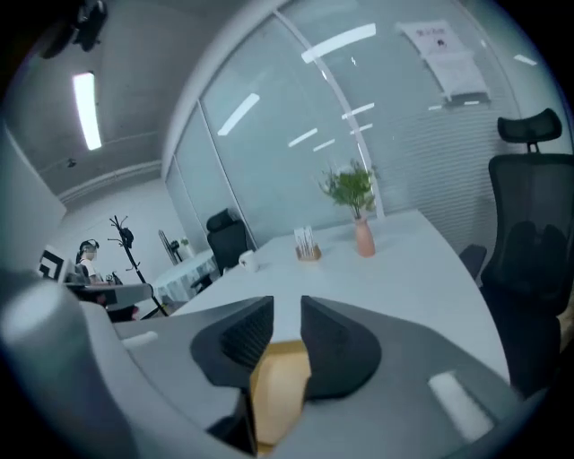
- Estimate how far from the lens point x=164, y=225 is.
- Approximately 223.0 centimeters.
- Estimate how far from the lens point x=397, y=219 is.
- Approximately 54.7 centimeters.
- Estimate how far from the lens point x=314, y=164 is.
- Approximately 74.7 centimeters.
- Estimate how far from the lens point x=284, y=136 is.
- Approximately 75.7 centimeters.
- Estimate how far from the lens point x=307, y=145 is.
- Approximately 71.9 centimeters.
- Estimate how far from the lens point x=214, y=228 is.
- Approximately 134.3 centimeters.
